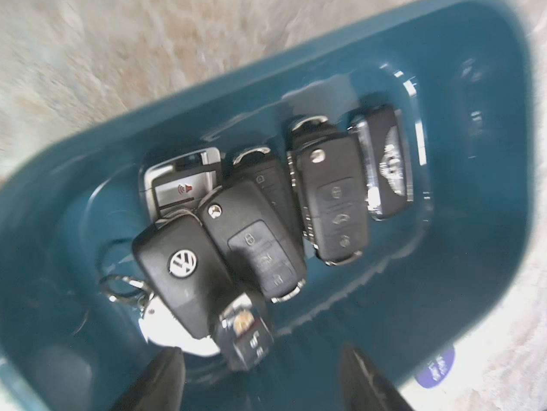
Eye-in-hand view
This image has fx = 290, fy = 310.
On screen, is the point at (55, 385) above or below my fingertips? below
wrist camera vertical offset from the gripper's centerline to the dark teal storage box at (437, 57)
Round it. 8 centimetres up
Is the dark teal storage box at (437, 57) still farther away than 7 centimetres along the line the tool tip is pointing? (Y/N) Y
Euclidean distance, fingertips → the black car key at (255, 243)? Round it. 5 centimetres
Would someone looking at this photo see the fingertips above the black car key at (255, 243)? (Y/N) N
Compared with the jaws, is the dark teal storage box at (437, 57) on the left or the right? right
